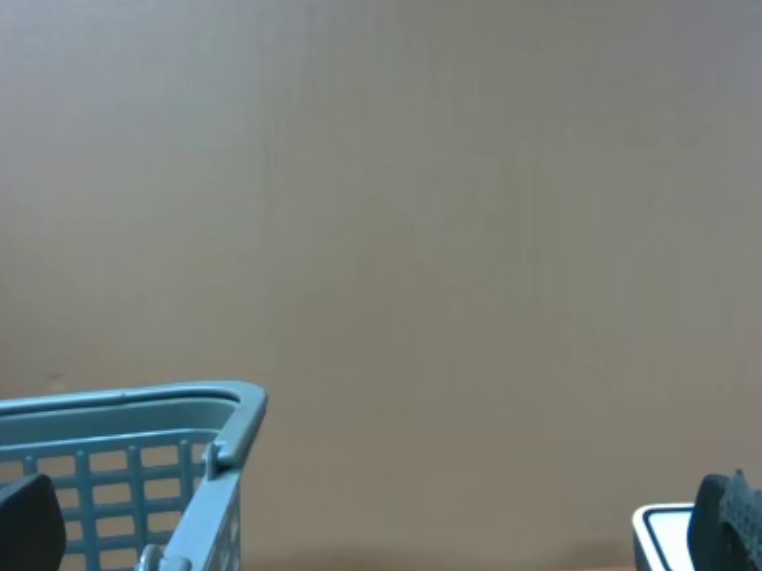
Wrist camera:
The grey basket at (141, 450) lies roughly 376 mm from the fingertips.
